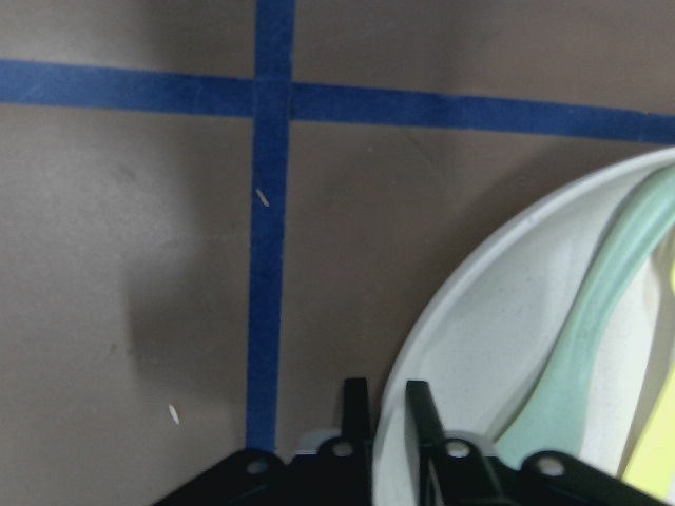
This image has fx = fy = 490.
Which is further off, the spot at <444, 488> or the spot at <31, 346>?
Answer:
The spot at <31, 346>
Which is further off, the spot at <171, 390> or the spot at <189, 35>?
Answer:
The spot at <171, 390>
Which is further off, the spot at <300, 26> or the spot at <276, 331>?
Answer:
The spot at <276, 331>
Tell me how far into the scene the spot at <373, 75> sits, measured from the camera.
Answer:
5.7 inches
distance the spot at <300, 26> and the spot at <31, 346>
Answer:
4.7 inches
Give me the direct distance from the spot at <373, 75> to the spot at <171, 390>.
Answer:
4.6 inches
